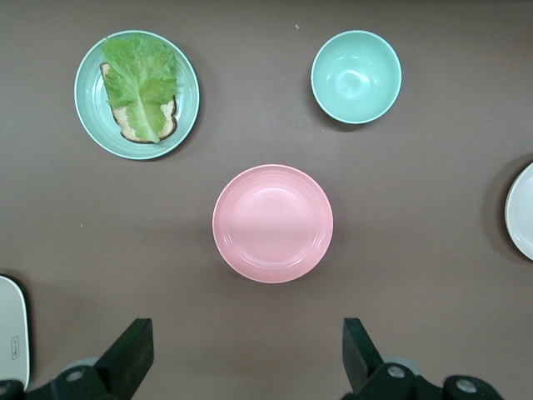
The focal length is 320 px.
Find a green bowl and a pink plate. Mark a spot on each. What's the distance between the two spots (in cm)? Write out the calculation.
Green bowl: at (356, 71), depth ≈ 51.6 cm
Pink plate: at (272, 217), depth ≈ 55.4 cm
Gap across the image ≈ 27.1 cm
Depth gap = 55.4 − 51.6 = 3.8 cm
Distance = √(gap across the image² + depth gap²) = √(27.1² + 3.8²) = 27.4 cm
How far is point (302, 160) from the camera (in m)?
0.55
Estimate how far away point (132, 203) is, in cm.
55.4
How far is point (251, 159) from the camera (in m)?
0.55
